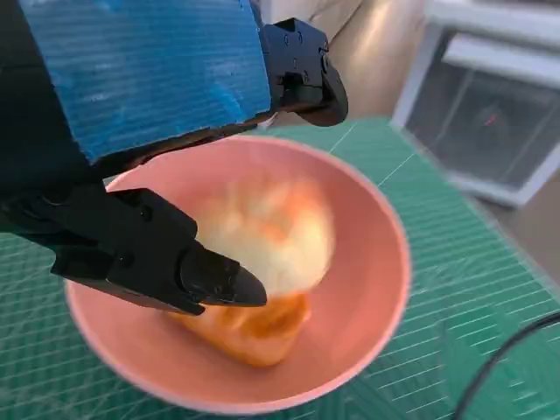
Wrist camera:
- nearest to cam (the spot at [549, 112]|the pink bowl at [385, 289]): The pink bowl at [385, 289].
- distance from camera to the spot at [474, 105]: 103.6 centimeters.
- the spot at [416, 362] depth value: 25.5 centimeters.
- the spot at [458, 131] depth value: 110.7 centimeters.
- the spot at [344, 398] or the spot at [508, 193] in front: The spot at [344, 398].
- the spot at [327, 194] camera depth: 26.8 centimeters.
